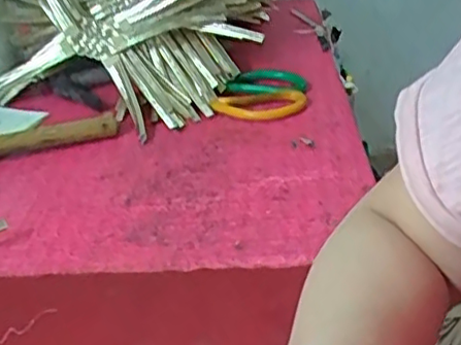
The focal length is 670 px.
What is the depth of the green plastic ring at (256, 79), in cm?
71.0
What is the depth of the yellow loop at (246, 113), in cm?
67.7
